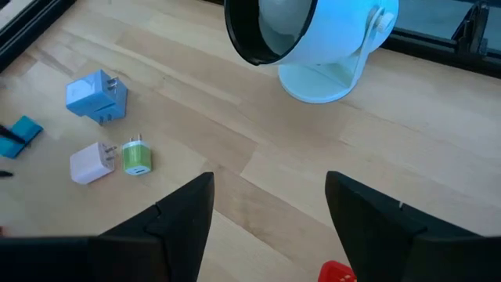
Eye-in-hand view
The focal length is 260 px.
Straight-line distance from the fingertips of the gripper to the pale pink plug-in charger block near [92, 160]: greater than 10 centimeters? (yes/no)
Yes
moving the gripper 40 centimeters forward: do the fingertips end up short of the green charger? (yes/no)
No
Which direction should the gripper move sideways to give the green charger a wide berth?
right
